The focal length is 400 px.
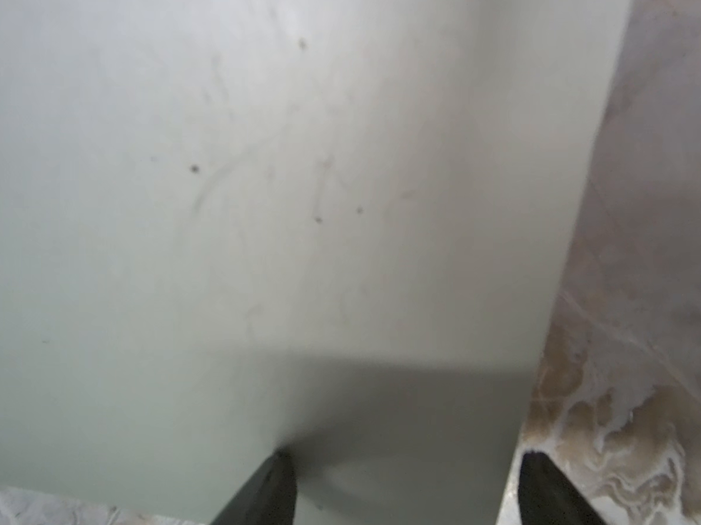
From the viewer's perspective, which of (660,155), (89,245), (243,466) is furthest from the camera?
(660,155)

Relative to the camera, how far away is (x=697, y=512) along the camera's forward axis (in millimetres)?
127

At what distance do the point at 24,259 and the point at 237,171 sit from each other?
0.154 feet

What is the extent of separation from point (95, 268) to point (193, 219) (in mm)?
23

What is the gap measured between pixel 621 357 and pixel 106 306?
0.512 ft

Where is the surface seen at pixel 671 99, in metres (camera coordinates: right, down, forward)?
(0.119, -0.057, 0.129)

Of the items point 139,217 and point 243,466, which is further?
point 243,466

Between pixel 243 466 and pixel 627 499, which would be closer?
pixel 243 466

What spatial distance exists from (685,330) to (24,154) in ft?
0.608

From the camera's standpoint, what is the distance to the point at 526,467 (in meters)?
0.087

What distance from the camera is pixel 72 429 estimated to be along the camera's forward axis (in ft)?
0.347

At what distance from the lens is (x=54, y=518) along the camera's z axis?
19.8cm

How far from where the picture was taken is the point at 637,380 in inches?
5.22

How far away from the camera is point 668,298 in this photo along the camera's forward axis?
13.0 centimetres

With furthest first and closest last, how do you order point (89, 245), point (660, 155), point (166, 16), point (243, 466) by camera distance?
point (660, 155) > point (243, 466) > point (89, 245) > point (166, 16)

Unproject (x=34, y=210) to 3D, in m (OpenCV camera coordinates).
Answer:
(-0.051, -0.008, 0.074)

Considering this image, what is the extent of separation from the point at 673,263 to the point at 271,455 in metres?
0.146

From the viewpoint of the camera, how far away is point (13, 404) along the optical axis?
0.348 feet

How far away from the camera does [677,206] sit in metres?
0.129

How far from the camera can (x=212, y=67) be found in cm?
5.5

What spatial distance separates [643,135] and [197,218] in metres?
0.153

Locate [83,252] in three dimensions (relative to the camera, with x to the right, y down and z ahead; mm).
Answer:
(-45, -2, 76)

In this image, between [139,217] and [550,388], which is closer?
[139,217]
